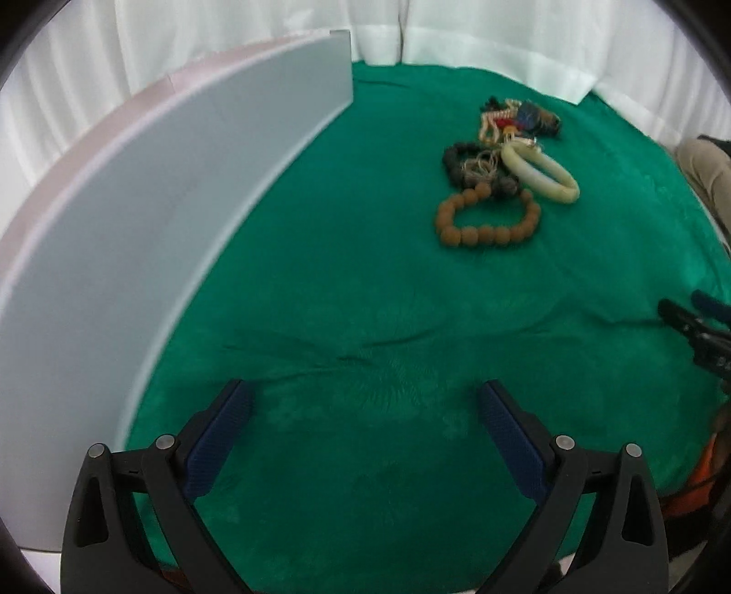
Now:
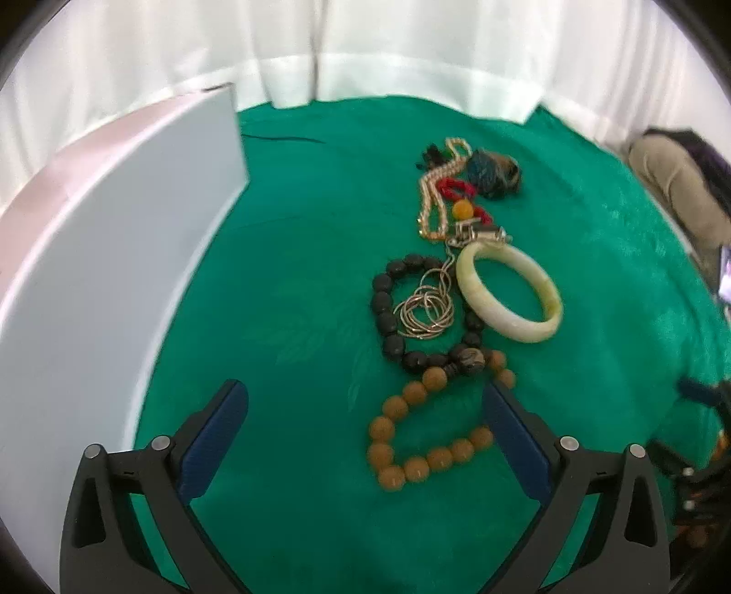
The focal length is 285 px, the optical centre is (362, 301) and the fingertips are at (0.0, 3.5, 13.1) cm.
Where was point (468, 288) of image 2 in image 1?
[507, 158]
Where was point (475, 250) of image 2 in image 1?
[514, 145]
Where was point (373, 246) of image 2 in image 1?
[445, 138]
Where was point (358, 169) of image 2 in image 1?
[436, 104]
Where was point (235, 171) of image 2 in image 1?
[342, 91]
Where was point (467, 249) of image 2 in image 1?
[508, 143]
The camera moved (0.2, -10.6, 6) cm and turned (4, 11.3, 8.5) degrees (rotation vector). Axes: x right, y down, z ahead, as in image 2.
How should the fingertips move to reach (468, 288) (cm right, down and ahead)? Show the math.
Same point in image 1: (507, 158)
Lens distortion: too large to triangulate
Depth by eye ≈ 14.4 cm
Right of the camera ≈ 5.6 cm
Down from the camera ≈ -0.7 cm
Offset = (right, down, depth) - fingertips = (5.6, -0.7, 14.4) - (0.0, 3.5, 13.1) = (5.6, -4.2, 1.3) cm
Would closing now pinch that exact spot? no
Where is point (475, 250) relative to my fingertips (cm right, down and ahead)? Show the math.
Same point in image 1: (514, 145)
Lens distortion: too large to triangulate
Depth by eye ≈ 16.2 cm
Right of the camera ≈ 6.9 cm
Down from the camera ≈ -3.1 cm
Offset = (right, down, depth) - fingertips = (6.9, -3.1, 16.2) - (0.0, 3.5, 13.1) = (6.9, -6.6, 3.1) cm
Would closing now pinch that exact spot? no
